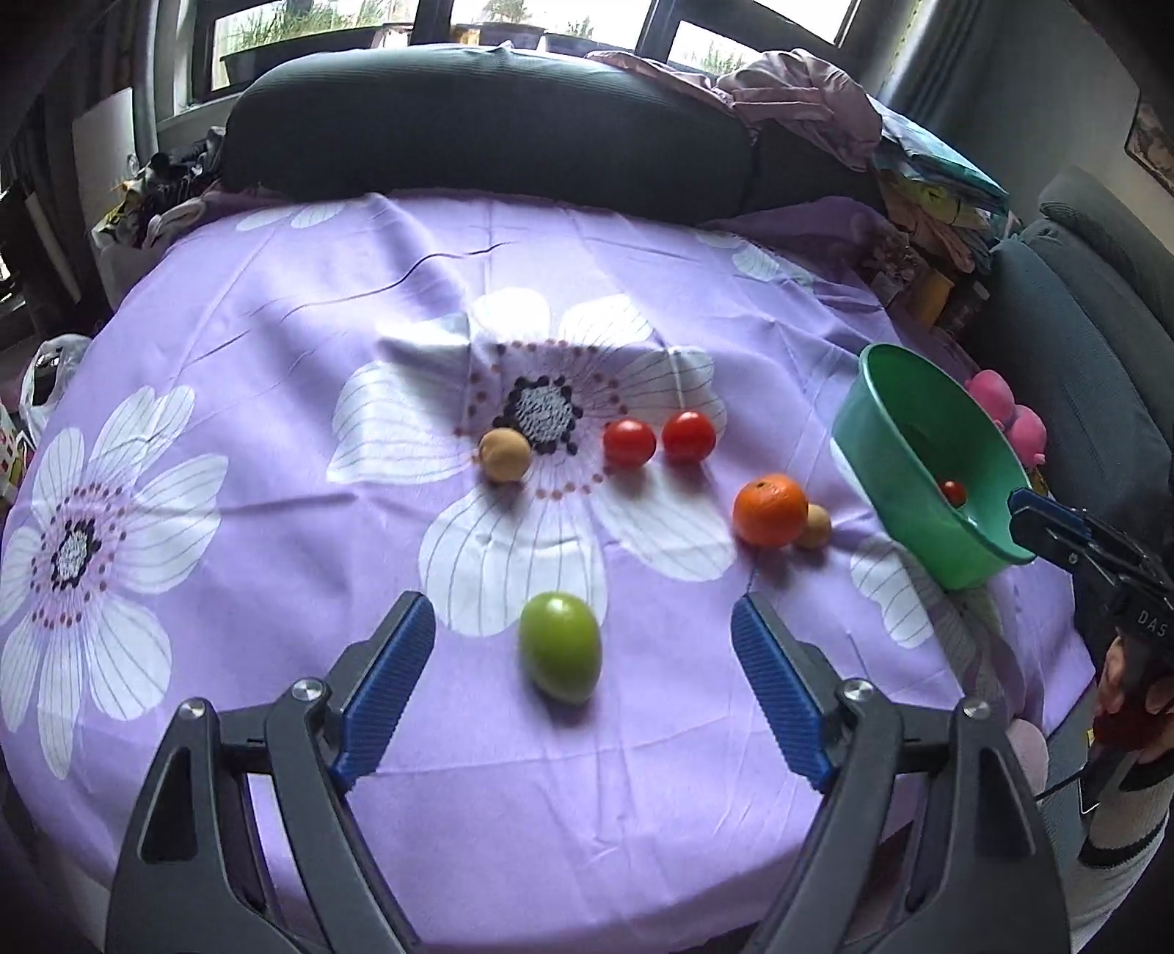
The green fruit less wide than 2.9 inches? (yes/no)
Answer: Yes
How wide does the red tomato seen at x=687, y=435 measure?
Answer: Maybe 1.3 inches.
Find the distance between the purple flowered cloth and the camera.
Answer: Maybe 7.5 inches.
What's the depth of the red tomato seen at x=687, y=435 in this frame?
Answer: The depth is 10.1 inches.
